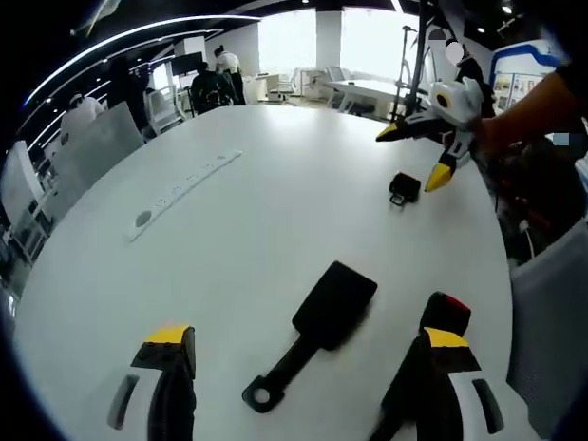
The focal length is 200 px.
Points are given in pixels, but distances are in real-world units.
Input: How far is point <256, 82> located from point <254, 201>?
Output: 416.6 centimetres.
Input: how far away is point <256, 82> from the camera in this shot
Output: 332.5 centimetres.
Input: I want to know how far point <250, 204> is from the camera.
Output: 29.5 centimetres.
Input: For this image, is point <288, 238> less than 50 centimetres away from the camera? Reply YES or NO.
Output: YES.
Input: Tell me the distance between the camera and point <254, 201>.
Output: 30.1 centimetres.
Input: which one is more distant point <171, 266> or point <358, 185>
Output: Point <358, 185>.
